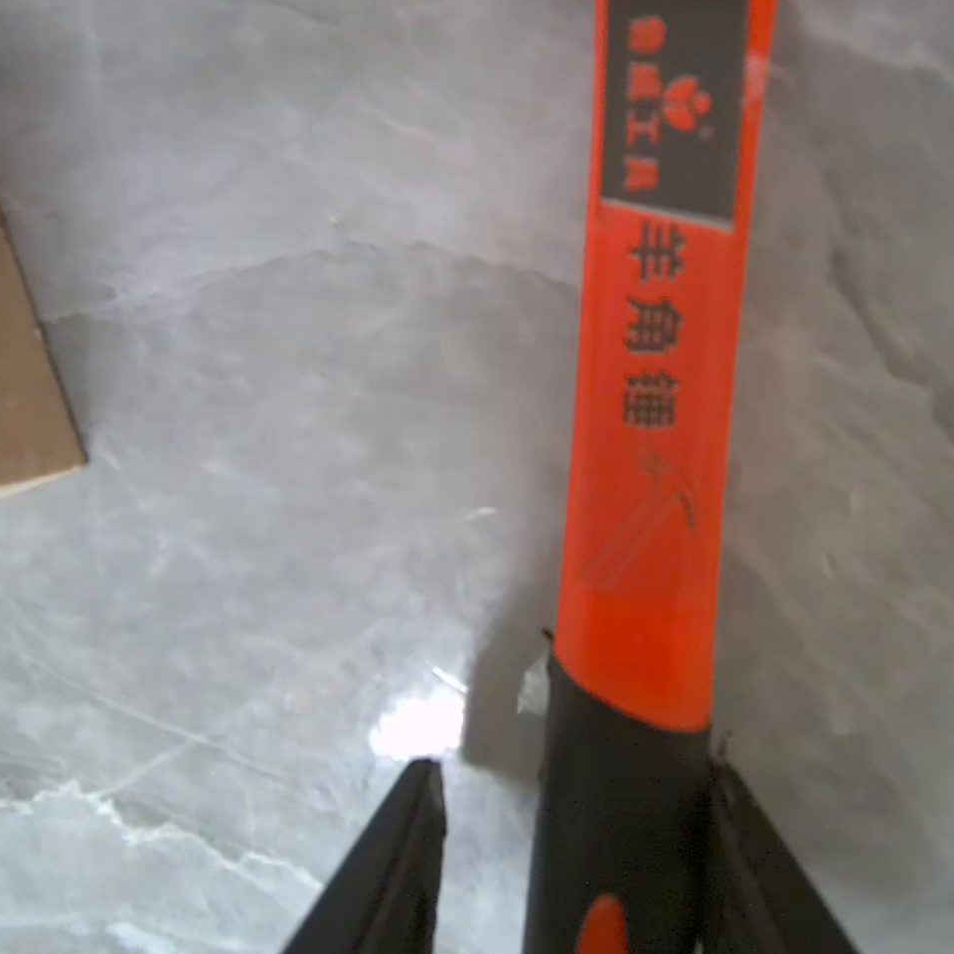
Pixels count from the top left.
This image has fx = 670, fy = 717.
What translation, sideways and vertical only, points the jaws at the hammer near (677, 287) (inches)? Return JSON. Positive means left and up.
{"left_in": -0.5, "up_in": 2.7}
